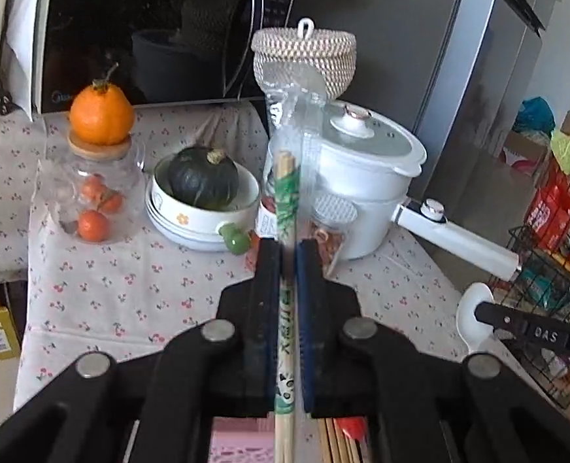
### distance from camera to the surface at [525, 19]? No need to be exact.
About 0.81 m from the camera.

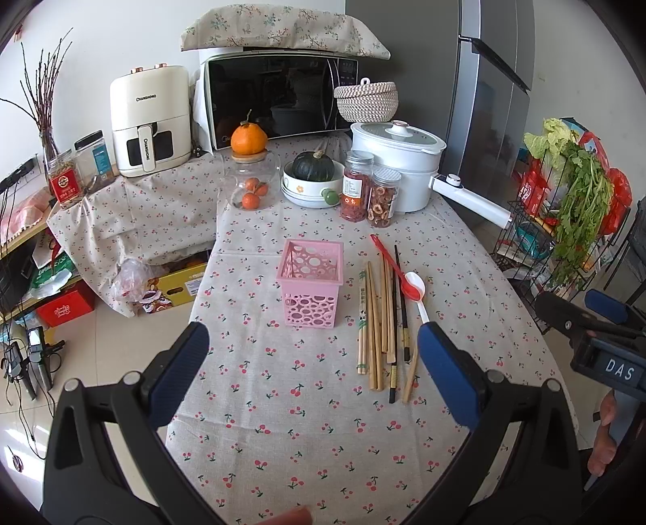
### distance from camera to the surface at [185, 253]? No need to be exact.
About 0.67 m from the camera.

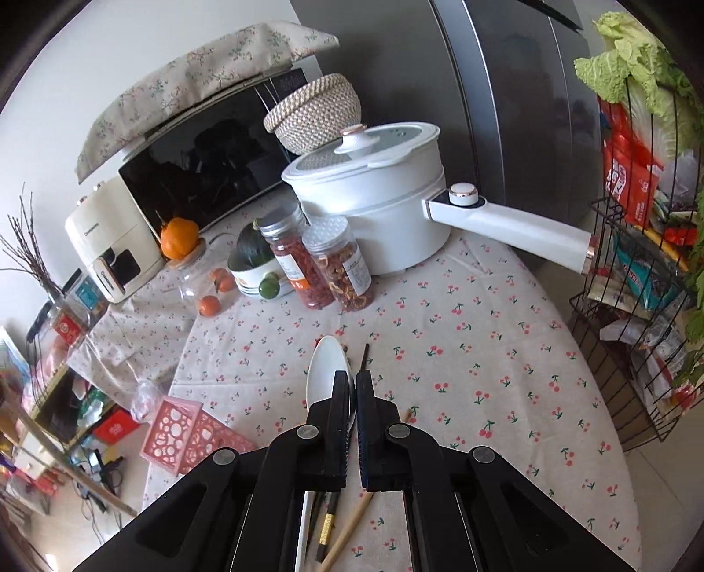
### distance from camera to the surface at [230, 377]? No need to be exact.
About 0.36 m from the camera.

